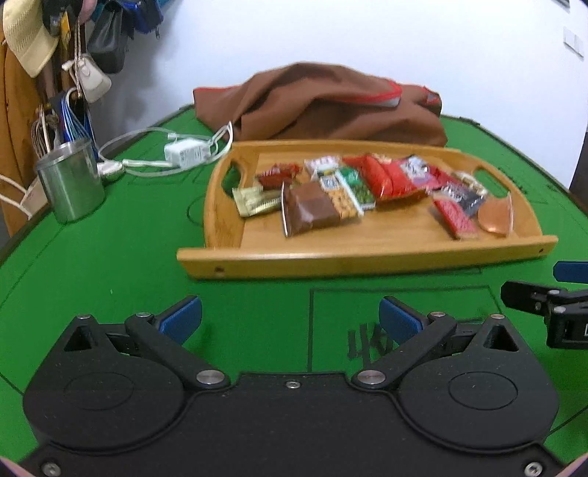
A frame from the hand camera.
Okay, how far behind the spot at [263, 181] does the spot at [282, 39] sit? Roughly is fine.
431 millimeters
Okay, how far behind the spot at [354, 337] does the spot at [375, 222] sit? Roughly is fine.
88 millimeters
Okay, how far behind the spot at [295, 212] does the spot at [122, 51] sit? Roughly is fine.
265 millimeters
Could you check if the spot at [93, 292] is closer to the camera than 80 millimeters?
no
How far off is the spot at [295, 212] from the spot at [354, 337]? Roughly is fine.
119 millimeters
